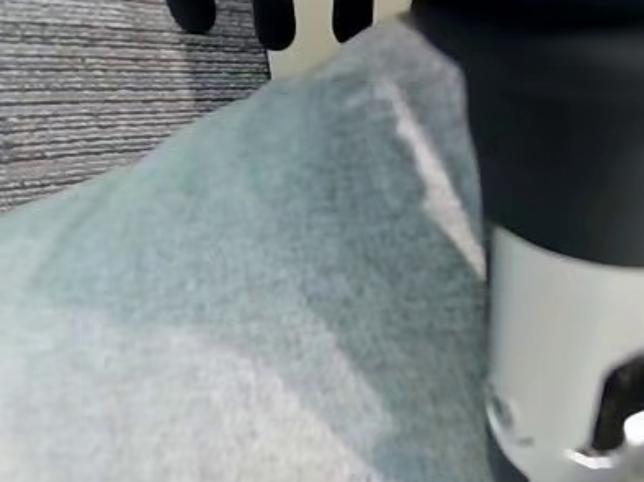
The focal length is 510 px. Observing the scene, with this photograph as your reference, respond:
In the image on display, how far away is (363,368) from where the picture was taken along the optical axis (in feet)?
0.282

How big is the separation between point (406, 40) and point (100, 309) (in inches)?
3.19

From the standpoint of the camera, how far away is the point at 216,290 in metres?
0.096

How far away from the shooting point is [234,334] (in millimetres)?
91

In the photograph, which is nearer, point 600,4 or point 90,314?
point 600,4

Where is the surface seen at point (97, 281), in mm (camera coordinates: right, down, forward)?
(-45, 8, 103)

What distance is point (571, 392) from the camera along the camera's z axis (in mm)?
65

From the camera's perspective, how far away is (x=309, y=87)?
4.15 inches

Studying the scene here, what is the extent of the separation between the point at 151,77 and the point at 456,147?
12.55 inches

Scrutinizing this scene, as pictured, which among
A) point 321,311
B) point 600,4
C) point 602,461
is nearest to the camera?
point 600,4

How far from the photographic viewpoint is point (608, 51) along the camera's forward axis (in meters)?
0.047

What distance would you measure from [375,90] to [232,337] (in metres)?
0.054

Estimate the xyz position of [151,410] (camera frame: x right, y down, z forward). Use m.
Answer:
(-0.029, 0.028, 0.088)

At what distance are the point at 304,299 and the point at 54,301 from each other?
0.052 m

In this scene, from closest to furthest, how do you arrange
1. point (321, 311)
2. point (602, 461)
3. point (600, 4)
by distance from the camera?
point (600, 4)
point (602, 461)
point (321, 311)

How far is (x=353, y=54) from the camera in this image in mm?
106

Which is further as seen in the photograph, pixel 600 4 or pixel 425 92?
pixel 425 92

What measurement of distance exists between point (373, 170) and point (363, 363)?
0.115 ft

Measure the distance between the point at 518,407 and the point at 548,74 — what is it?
4.4 cm

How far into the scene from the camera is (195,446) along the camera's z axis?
84 millimetres

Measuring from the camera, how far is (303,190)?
9.9 centimetres

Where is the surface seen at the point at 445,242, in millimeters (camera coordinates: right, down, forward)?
(22, 0, 89)

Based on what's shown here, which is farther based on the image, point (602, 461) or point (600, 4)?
point (602, 461)
